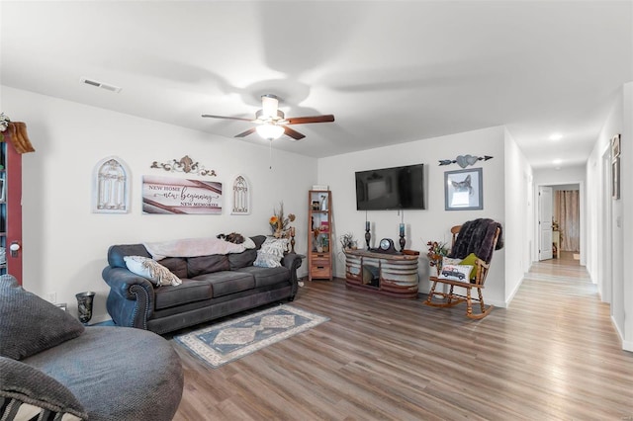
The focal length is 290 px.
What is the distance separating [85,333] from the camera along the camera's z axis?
1.65m

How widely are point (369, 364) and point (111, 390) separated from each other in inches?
72.9

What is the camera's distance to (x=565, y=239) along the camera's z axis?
9.39 metres

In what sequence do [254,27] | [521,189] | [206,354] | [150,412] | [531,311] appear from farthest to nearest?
1. [521,189]
2. [531,311]
3. [206,354]
4. [254,27]
5. [150,412]

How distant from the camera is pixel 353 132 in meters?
4.23

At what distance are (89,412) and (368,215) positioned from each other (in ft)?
15.4

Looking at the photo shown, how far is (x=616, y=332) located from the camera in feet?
9.82

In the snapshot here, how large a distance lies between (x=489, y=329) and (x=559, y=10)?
285 cm

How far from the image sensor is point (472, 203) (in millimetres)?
4137

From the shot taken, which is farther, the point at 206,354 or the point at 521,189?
the point at 521,189

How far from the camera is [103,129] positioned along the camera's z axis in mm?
3307

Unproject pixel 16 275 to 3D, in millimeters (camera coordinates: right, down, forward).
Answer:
(-2672, 577, 2598)

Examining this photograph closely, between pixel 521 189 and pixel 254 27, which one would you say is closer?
pixel 254 27

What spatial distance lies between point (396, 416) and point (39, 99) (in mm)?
4180

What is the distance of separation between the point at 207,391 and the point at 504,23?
10.2 feet

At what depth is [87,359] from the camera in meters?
1.36

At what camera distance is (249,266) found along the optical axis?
13.7 feet

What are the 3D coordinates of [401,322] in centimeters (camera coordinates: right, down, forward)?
(96, 128, 332)

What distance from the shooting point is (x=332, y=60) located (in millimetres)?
2252

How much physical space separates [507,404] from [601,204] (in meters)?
3.58

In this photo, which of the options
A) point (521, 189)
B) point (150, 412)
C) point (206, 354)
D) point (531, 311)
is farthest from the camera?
point (521, 189)

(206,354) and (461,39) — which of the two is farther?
(206,354)

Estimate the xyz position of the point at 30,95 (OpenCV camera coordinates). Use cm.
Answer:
(-281, -113, 287)
